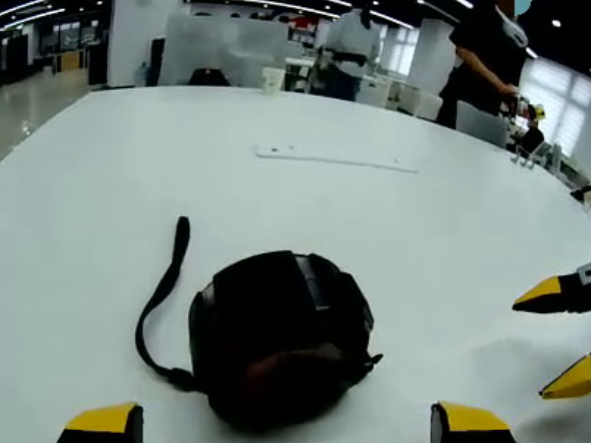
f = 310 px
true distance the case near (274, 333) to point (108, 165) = 389 mm
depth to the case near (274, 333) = 111 mm
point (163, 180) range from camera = 359 mm
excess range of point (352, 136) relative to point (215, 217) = 366 mm
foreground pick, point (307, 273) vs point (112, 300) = point (307, 273)
